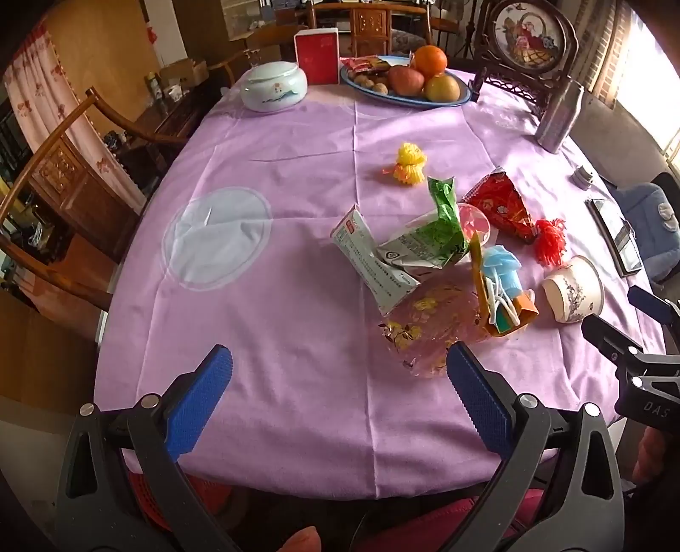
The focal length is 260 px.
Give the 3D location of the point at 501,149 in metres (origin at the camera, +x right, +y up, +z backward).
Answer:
(0.297, 0.226, -0.378)

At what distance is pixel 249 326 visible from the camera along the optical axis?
24.6cm

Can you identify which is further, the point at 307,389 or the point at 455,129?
the point at 455,129

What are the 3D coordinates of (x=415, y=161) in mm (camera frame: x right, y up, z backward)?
(95, 141, -304)

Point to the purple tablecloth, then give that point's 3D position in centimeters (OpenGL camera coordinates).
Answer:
(298, 276), at (-4.4, -0.4, -27.1)

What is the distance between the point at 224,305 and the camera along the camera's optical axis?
25.7cm

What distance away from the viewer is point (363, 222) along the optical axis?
0.25 m

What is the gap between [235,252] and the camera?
11.28 inches

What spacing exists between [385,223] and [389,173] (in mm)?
90

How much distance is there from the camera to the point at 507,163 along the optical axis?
36.0 cm

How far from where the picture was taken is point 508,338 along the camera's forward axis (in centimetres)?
23.0

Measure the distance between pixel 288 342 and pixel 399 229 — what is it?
0.571 feet

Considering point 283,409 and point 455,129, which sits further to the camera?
point 455,129

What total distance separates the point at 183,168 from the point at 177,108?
1.64 meters

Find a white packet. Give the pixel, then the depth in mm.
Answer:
(366,259), 239 mm

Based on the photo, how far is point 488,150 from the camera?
1.227 ft

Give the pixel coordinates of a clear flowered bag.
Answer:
(429,327)

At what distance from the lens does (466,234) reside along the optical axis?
25.6 centimetres

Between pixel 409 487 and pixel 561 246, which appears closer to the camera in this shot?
pixel 409 487

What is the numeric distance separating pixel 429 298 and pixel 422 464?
154 mm
